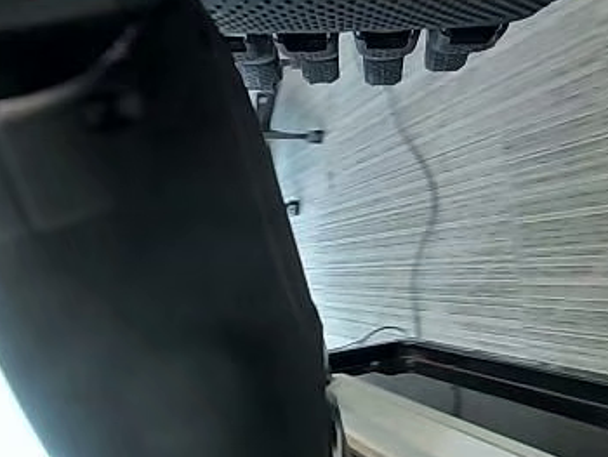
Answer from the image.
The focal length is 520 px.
Tell me how far into the scene the surface at x=39, y=304 sits, measured from the camera.
Options: 17 mm | 59 mm | 31 mm | 110 mm
59 mm
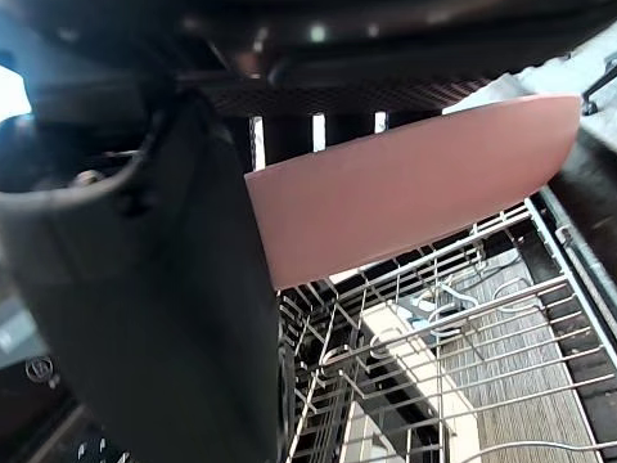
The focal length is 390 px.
Tell me how far into the scene the surface at x=205, y=340 sits, measured from the camera.
Options: 62 mm | 42 mm
62 mm
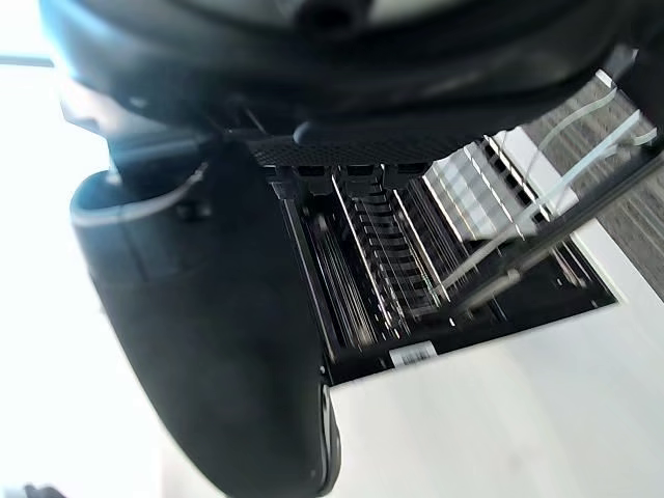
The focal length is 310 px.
Tell me how far into the scene the surface at x=419, y=201 sits, measured from the camera.
Options: 772 mm | 485 mm
485 mm
